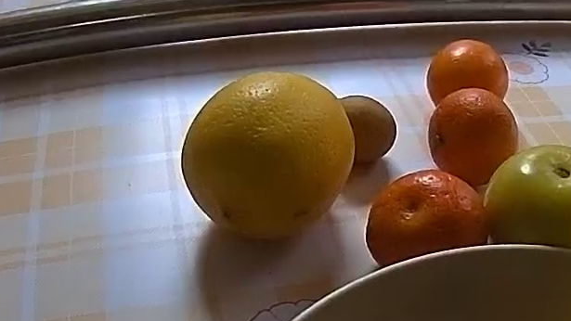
Suppose the tangerine at <424, 210> is pushed on its left side, camera view. Does it slide toward the long steel tube?
A) yes
B) no
Answer: B)
Suppose the tangerine at <424, 210> and the long steel tube swapped positions. From the camera's view, which side of the tangerine at <424, 210> would the long steel tube sit on, left or right?
A) right
B) left
Answer: A)
Raising the minimum range of a depth filter until one of the tangerine at <424, 210> or the long steel tube is dropped, which goes first?
A) the tangerine
B) the long steel tube
Answer: A)
